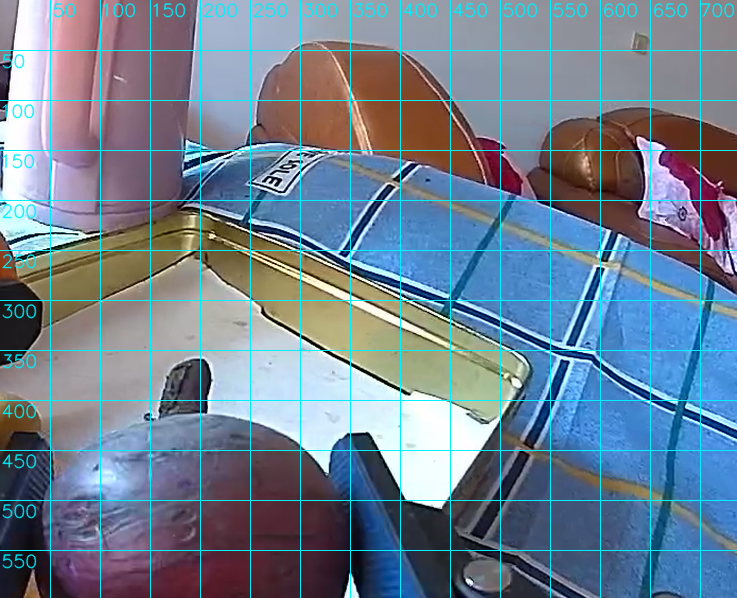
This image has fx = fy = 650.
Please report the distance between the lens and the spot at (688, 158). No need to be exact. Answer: 2542 mm
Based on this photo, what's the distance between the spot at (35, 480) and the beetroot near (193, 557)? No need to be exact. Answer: 35 mm
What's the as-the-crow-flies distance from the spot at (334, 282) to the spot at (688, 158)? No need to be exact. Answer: 2710 mm
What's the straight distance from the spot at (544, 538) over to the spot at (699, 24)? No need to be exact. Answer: 3123 mm
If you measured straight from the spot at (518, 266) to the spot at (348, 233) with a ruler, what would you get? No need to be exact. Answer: 113 mm
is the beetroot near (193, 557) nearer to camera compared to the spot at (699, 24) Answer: yes
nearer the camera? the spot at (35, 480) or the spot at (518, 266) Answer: the spot at (35, 480)
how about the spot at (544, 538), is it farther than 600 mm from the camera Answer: no
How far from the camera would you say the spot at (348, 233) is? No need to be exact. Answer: 428 mm
